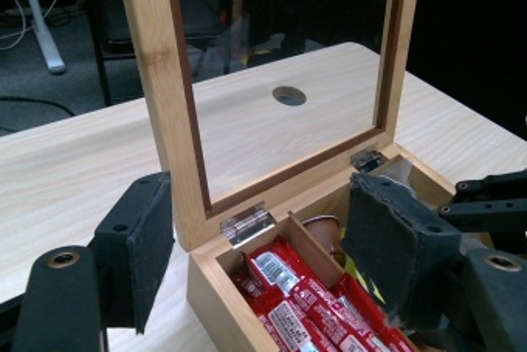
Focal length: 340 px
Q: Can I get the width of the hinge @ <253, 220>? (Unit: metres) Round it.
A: Best guess: 0.02 metres.
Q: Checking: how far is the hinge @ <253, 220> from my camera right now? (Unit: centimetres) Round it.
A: Roughly 24 centimetres from the viewpoint.
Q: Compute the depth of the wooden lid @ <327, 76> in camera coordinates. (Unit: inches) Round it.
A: Close to 10 inches.
